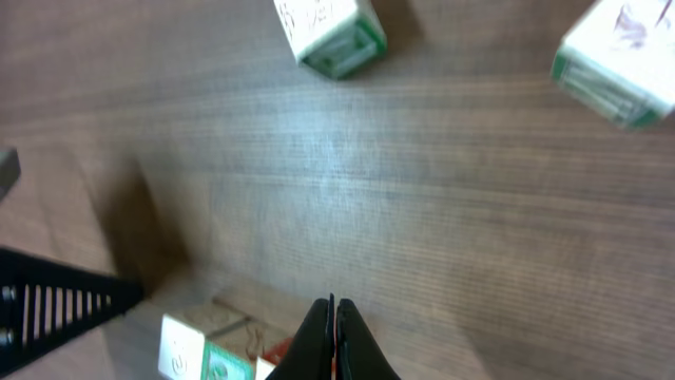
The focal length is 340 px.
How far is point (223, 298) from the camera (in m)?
0.191
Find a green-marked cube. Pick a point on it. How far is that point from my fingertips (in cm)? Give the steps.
Where the fingertips would meet: pixel (333, 314), depth ~ 9.5 cm
Green-marked cube: pixel (335, 36), depth ~ 12.6 cm
Ahead = object depth - fingertip depth = 12.6 - 9.5 = 3.1 cm
Right of the fingertips ~ 0.1 cm
Down from the fingertips ~ -9.1 cm
Straight-line distance = sqrt(ahead**2 + right**2 + down**2) = sqrt(3.1**2 + 0.1**2 + (-9.1)**2) = 9.6 cm
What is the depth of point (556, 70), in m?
0.108
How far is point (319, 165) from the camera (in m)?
0.162
